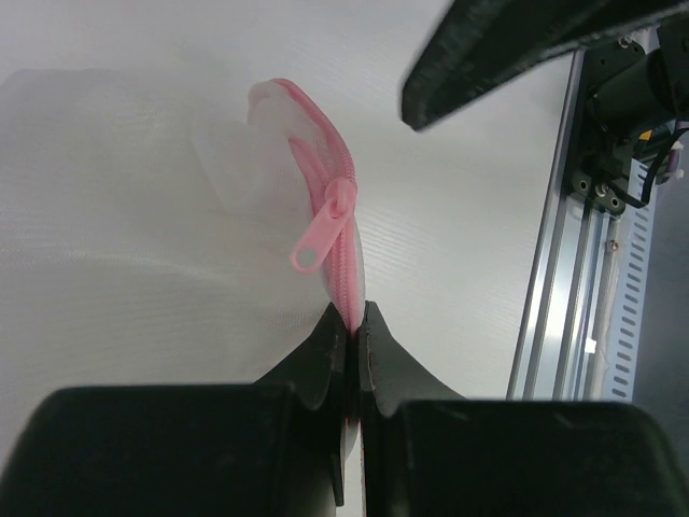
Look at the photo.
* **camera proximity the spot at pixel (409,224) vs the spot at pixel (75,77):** The spot at pixel (75,77)
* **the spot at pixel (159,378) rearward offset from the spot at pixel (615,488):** 22.0 cm
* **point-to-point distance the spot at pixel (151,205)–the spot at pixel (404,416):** 25.9 cm
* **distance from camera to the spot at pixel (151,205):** 25.7 cm
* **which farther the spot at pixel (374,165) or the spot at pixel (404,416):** The spot at pixel (374,165)
